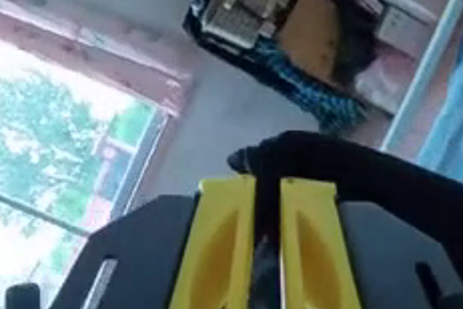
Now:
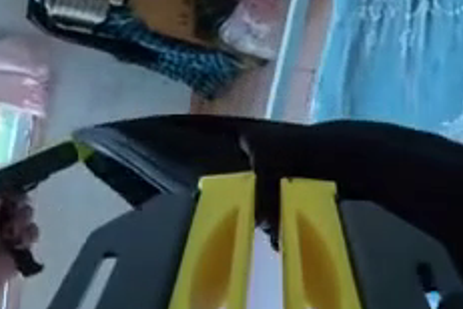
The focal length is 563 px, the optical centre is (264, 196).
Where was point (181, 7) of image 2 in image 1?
[324, 49]
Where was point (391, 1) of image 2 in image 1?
out of view
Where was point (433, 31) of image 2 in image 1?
out of view
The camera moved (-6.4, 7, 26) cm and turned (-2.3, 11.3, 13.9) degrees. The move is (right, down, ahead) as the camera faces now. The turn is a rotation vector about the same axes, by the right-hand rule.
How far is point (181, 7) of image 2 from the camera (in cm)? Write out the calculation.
Same point in image 1: (324, 49)
Lens distortion: too large to triangulate
Depth ~ 349.0 cm
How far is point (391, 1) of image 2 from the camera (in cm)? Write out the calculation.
Same point in image 1: out of view, so can't triangulate
Depth ~ 142.4 cm
